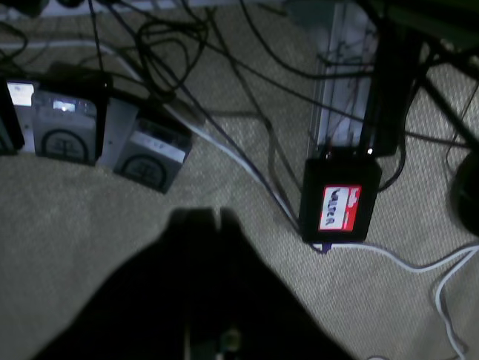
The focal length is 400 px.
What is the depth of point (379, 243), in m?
0.753
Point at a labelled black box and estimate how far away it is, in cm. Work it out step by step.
Location: (339, 202)
Opposite edges: (301, 200), (374, 200)
Size in the image = 374 - 301 = 73 px
True size ≈ 10.2 cm
Distance from the camera = focal length * true size / size in the image = 400 * 10.2 / 73 = 55.9 cm
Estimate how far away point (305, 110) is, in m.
0.586
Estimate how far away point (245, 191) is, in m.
0.673
